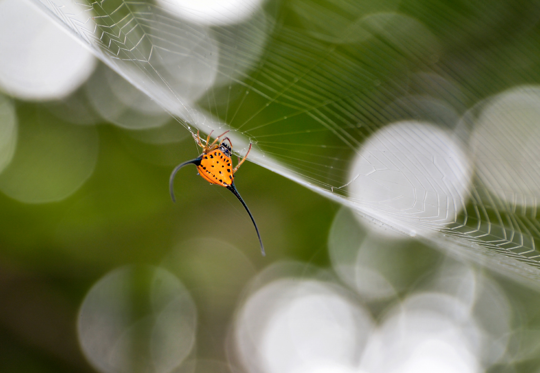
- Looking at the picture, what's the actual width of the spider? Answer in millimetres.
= 19
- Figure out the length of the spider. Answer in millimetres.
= 28
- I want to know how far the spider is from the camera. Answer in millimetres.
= 69
